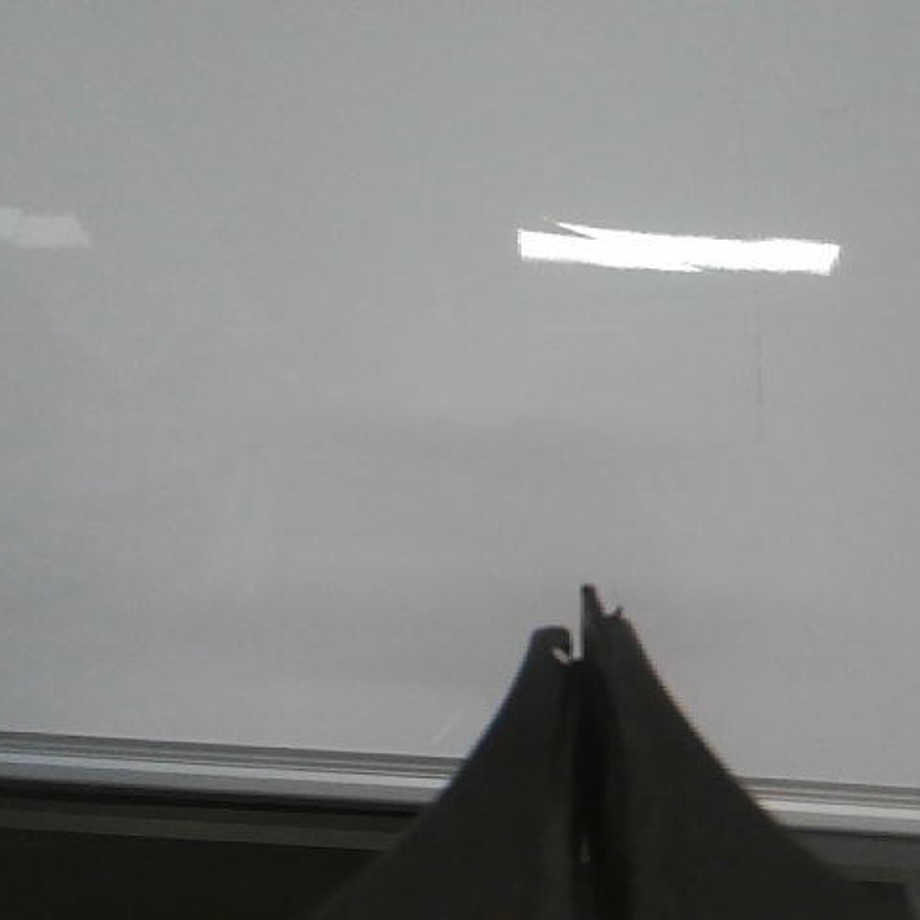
### Robot: what's my move to the frame strip @ x=154, y=763 in my own frame, on all axes in millimetres?
165 mm left, 176 mm down and 202 mm forward.

### How far is the whiteboard @ x=344, y=422 from the end of the gripper fingers in millimetres?
252 mm.

